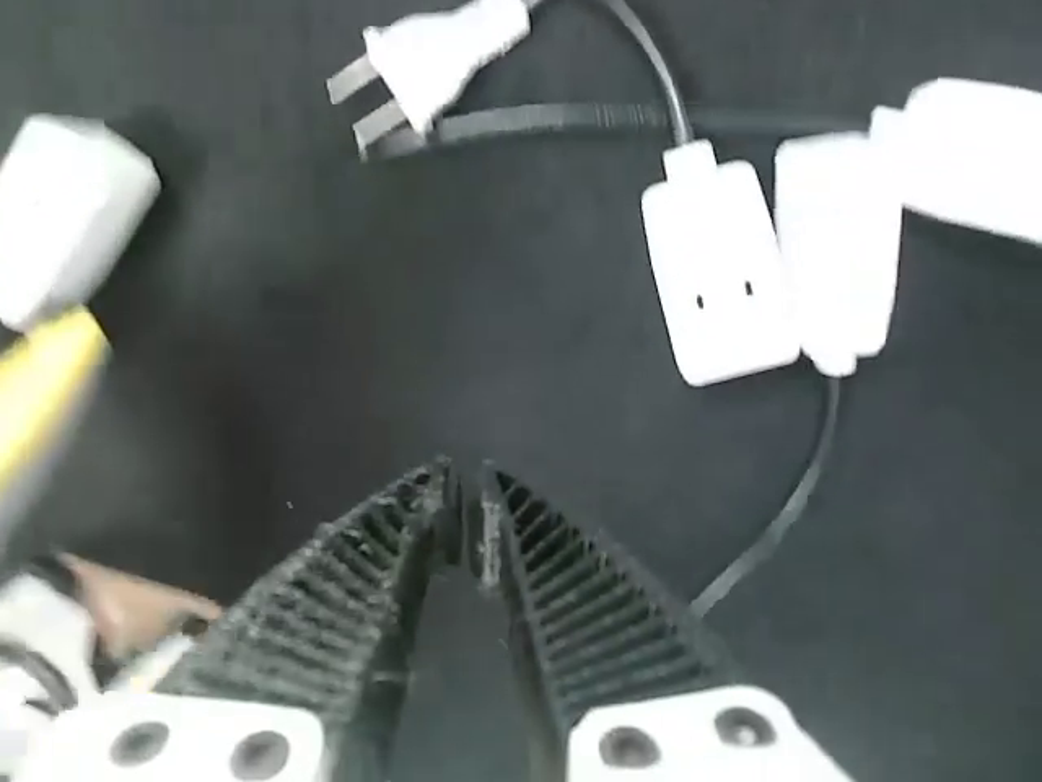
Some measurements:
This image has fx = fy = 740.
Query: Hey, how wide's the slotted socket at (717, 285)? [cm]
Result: 3.0cm.
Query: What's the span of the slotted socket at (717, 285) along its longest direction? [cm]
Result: 5.9cm.
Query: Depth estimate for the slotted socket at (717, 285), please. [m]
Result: 0.182m.
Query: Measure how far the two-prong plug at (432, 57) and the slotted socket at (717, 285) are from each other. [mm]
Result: 90mm.
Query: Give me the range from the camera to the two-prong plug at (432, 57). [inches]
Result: 7.2in.
